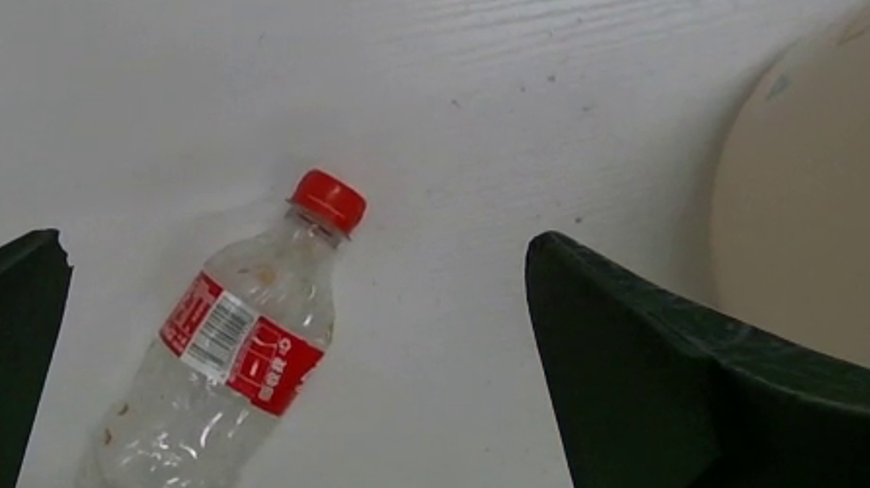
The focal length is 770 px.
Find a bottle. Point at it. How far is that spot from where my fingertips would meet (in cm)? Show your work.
Where the fingertips would meet: at (293, 246), depth ≈ 14.9 cm
Bottle: at (229, 362), depth ≈ 28.8 cm
Forward = object depth − fingertip depth = 28.8 − 14.9 = 13.9 cm
Right of the fingertips ≈ -3.0 cm
Down from the fingertips ≈ 5.9 cm
Total distance = √(forward² + right² + down²) = √(13.9² + (-3.0)² + 5.9²) = 15.4 cm
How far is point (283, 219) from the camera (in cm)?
33.6
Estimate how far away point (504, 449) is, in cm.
32.7
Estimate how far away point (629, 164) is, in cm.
32.8
